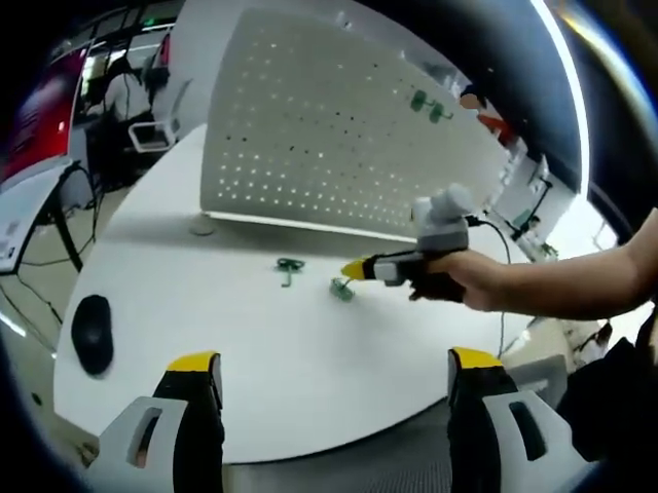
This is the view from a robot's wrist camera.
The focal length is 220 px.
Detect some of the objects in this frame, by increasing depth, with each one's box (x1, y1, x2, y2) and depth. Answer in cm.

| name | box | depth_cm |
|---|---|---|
| white pegboard | [200, 9, 507, 236] | 29.3 |
| green plastic hook | [410, 90, 428, 112] | 29.6 |
| green plastic hook | [430, 102, 453, 124] | 32.3 |
| green plastic hook | [277, 258, 305, 288] | 33.8 |
| green plastic hook | [330, 278, 355, 302] | 34.3 |
| white office chair | [129, 79, 192, 153] | 107.8 |

